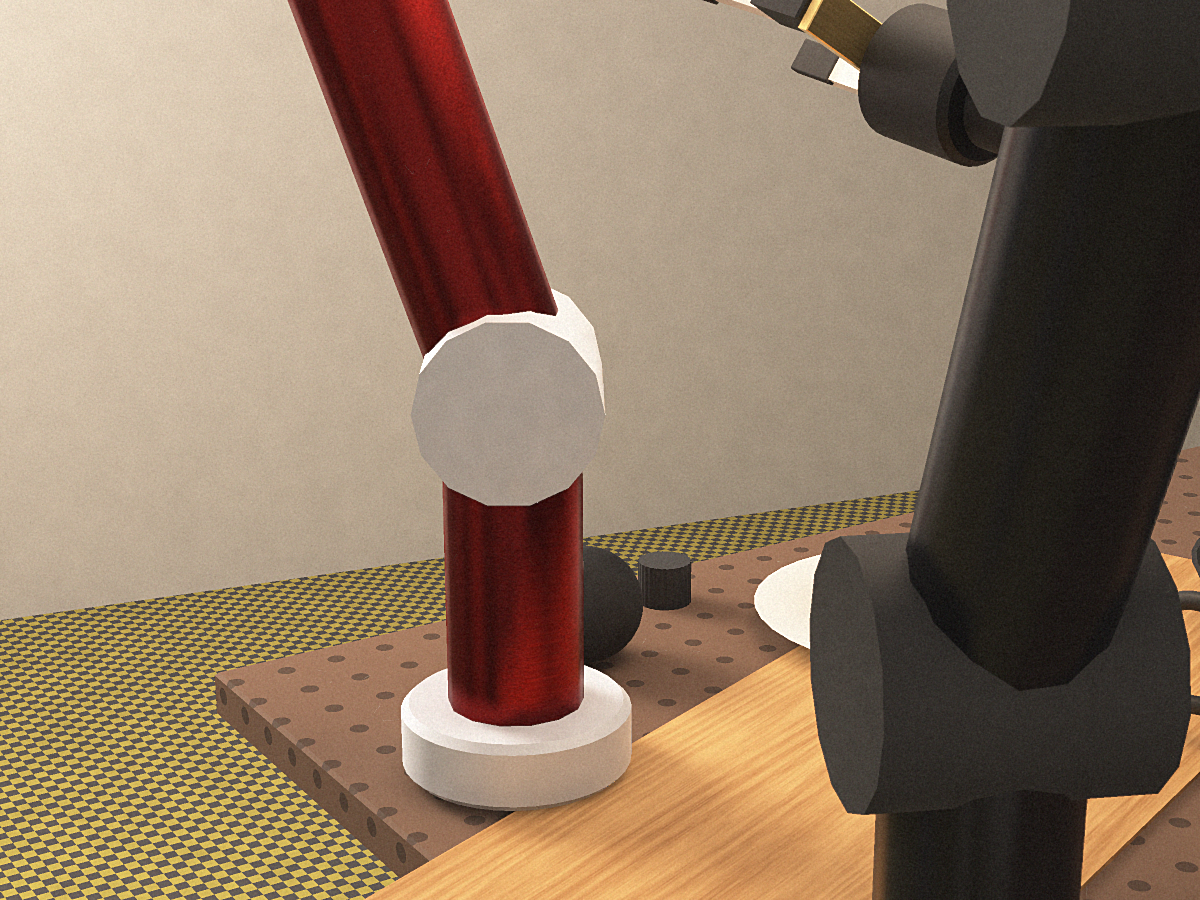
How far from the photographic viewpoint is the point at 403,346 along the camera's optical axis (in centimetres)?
365.9

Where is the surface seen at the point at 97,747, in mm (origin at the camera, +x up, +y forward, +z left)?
(-458, 2982, 774)

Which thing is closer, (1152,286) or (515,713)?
(1152,286)

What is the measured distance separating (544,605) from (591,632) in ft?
0.51

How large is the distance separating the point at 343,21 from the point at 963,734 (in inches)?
17.11

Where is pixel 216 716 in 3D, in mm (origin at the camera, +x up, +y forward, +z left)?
(-426, 3091, 613)

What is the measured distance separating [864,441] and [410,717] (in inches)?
127.61

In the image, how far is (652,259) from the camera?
12.519ft

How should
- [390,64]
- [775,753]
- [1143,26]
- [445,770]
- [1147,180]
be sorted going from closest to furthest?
[1143,26] → [1147,180] → [390,64] → [445,770] → [775,753]

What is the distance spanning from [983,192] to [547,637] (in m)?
3.31

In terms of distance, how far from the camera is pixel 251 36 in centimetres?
339.6

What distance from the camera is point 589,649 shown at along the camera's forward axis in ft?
3.57

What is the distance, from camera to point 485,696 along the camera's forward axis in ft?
3.08

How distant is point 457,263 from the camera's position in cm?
87.6

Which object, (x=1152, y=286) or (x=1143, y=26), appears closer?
(x=1143, y=26)

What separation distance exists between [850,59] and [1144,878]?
39.0 cm

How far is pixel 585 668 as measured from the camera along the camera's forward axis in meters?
1.01

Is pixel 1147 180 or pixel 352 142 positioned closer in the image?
pixel 1147 180

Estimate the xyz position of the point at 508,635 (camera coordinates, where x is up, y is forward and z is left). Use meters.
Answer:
(-0.089, 0.928, 0.044)

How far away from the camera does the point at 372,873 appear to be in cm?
260.3

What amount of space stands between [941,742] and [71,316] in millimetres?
3008

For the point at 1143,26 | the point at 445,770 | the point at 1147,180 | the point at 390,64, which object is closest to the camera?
the point at 1143,26

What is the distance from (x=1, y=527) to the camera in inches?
135.84
